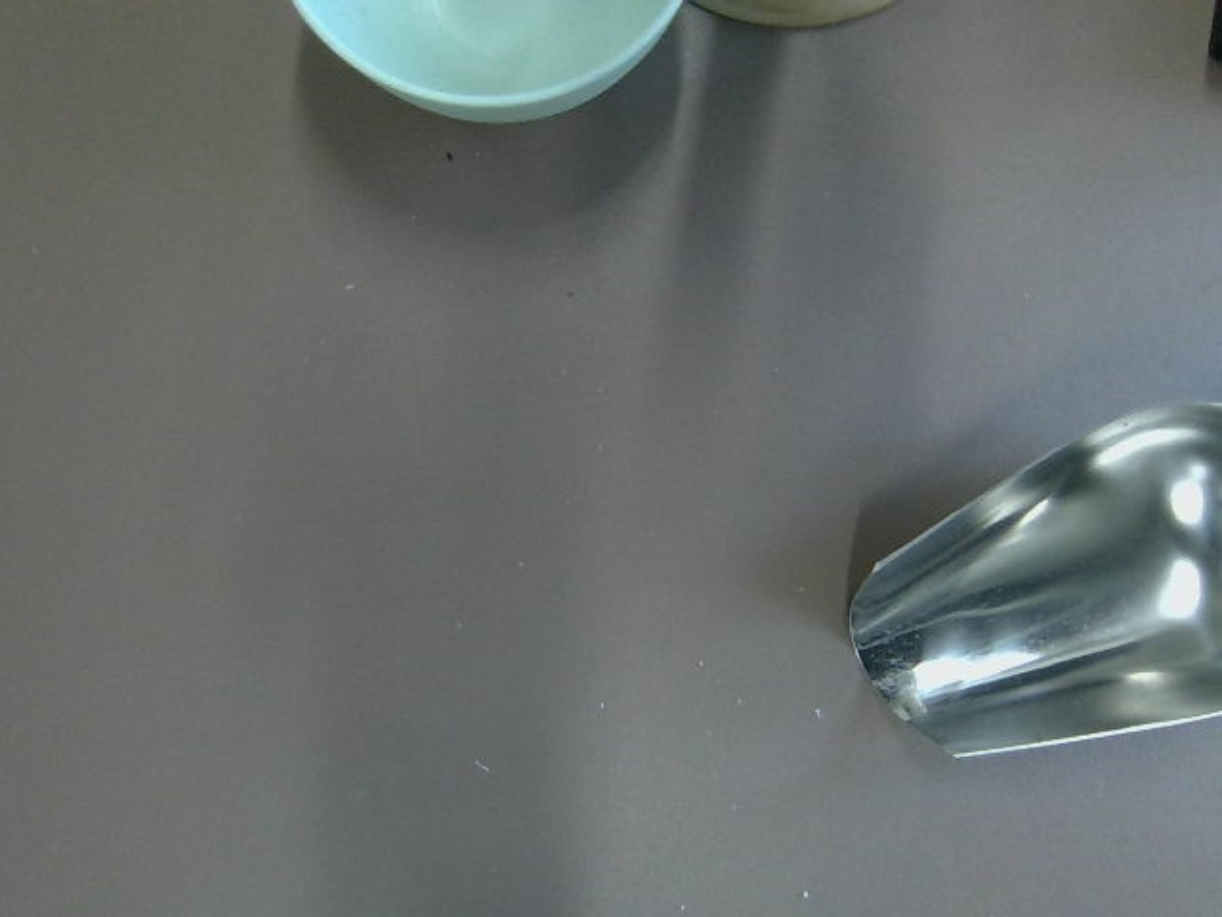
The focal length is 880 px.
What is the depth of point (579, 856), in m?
0.308
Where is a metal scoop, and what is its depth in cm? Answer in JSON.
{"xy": [1051, 616], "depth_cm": 28.3}
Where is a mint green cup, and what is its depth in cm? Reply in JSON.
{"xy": [464, 58], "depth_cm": 31.2}
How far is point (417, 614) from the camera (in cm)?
31.0
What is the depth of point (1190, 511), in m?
0.276
